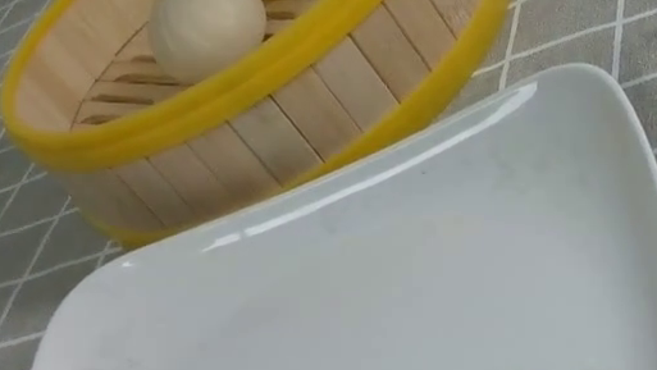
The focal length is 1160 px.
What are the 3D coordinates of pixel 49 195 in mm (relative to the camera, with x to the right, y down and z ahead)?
(-138, 5, 616)

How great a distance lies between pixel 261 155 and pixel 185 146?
2.8 cm

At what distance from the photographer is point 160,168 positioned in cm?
45.9

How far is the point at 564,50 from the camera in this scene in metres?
0.447

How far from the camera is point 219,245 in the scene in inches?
17.66

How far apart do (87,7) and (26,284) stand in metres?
0.139

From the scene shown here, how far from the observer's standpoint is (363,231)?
42.0cm

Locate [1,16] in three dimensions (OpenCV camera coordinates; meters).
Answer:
(-0.239, -0.126, 0.913)

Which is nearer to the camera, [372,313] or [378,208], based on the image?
[372,313]

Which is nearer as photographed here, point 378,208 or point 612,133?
point 612,133

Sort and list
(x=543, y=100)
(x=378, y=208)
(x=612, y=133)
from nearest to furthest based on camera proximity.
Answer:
(x=612, y=133)
(x=543, y=100)
(x=378, y=208)

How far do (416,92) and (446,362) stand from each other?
14.3 cm

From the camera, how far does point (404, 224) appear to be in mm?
410

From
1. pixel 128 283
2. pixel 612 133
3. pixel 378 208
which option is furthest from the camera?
pixel 128 283

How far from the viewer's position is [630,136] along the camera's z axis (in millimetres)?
346

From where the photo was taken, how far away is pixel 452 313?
0.363 m

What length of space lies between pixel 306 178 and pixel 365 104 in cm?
3.8

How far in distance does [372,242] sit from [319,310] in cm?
3.1

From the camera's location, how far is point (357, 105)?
0.450 metres

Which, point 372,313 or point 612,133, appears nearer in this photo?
point 612,133

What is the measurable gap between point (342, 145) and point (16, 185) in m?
0.259

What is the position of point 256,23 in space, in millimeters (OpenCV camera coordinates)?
(-31, -71, 516)

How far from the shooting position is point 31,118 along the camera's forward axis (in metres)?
0.525
